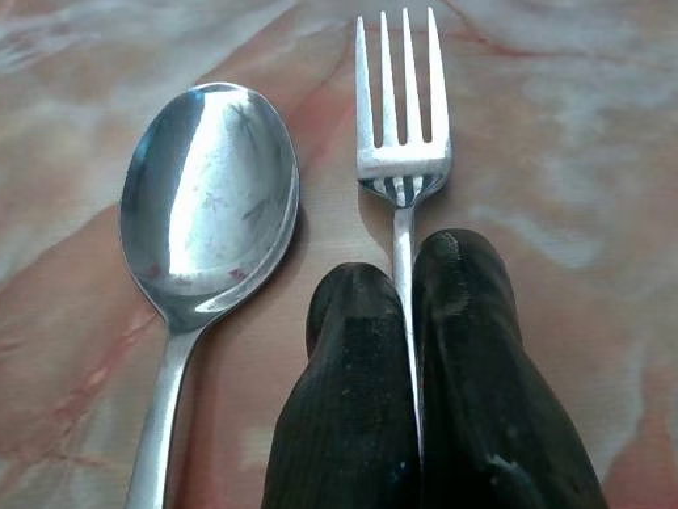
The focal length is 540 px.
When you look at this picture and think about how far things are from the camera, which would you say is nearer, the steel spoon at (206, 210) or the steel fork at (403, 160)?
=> The steel spoon
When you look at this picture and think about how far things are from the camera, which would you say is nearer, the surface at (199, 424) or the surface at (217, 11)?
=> The surface at (199, 424)
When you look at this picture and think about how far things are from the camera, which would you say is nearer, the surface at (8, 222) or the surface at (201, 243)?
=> The surface at (201, 243)
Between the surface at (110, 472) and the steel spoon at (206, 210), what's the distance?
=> 2.0 inches
